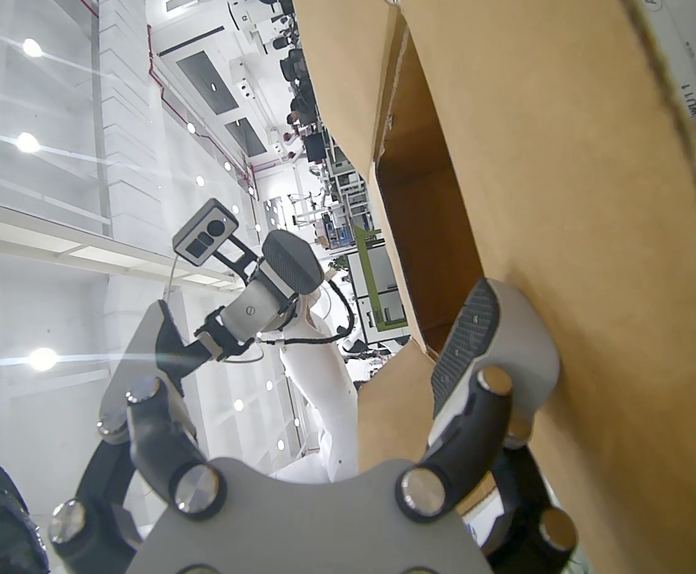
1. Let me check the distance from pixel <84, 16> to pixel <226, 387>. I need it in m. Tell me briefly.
6.04 meters or so.
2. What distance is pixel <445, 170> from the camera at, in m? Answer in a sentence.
It's roughly 0.44 meters from the lens.
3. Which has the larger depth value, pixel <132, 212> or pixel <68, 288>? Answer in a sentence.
I'd go with pixel <132, 212>.
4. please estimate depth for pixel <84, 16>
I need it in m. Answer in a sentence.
I'd estimate 3.44 meters.
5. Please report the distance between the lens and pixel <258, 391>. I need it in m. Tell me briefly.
Roughly 5.86 meters from the viewpoint.
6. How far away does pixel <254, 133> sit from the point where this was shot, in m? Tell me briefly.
Estimated at 5.77 meters.
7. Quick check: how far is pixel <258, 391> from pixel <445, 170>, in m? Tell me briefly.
Looks like 6.21 meters.
